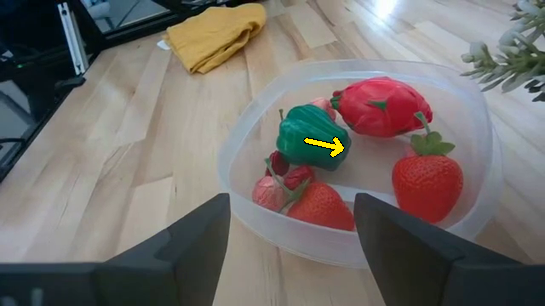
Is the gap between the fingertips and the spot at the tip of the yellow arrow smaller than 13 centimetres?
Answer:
Yep
